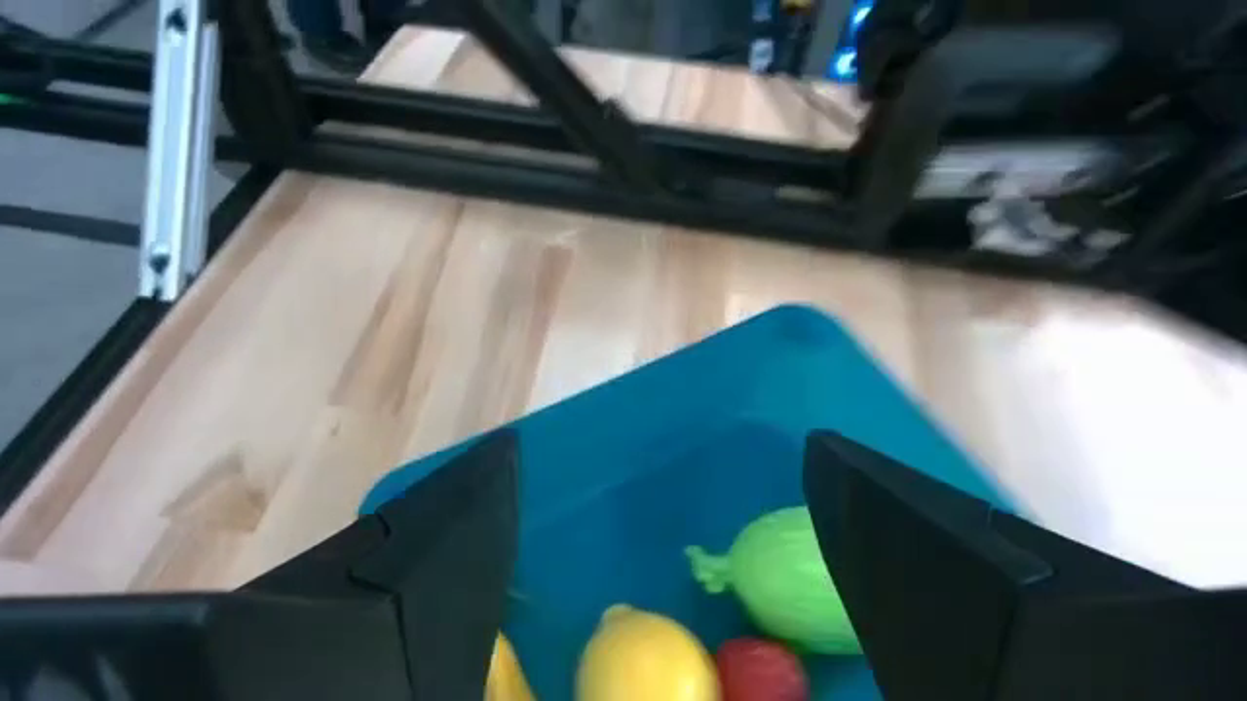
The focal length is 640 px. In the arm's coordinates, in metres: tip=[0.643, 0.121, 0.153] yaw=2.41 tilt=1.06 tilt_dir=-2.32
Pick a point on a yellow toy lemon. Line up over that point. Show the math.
Yellow toy lemon: pixel (647, 663)
Where the gripper would land: (642, 638)
Offset right in the image ≈ 0.001 m
Offset up in the image ≈ -0.007 m
Image right, in the arm's axes = (cos(yaw), sin(yaw)) = (cos(2.41), sin(2.41)) = (-0.744, 0.668)
Image up, in the arm's axes = (-sin(yaw), cos(yaw)) = (-0.668, -0.744)
Move = offset right × image right + offset up × image up = 0.001 × (-0.744, 0.668) + (-0.007) × (-0.668, -0.744) = (0.004, 0.006) m
Goal = tip + move = (0.643, 0.121) + (0.004, 0.006) = (0.647, 0.127) m
Distance to move = √(0.004² + 0.006²) = 0.007 m
Lined up before moving (within 0.02 m)? 0.007 < 0.02, so yes
